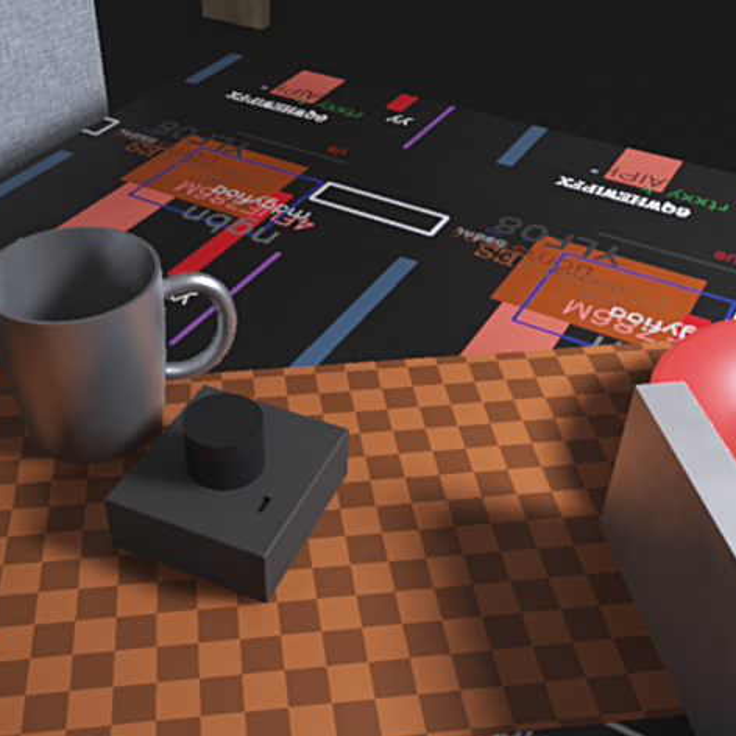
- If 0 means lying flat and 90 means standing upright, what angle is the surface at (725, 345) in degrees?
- 55°
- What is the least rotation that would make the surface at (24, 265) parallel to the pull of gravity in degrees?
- 1°
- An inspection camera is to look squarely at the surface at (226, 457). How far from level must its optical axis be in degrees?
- 0°
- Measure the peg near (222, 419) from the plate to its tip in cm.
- 2.7 cm
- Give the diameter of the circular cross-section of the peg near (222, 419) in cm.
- 3.6 cm
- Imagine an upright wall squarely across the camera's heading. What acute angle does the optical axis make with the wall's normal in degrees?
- 38°
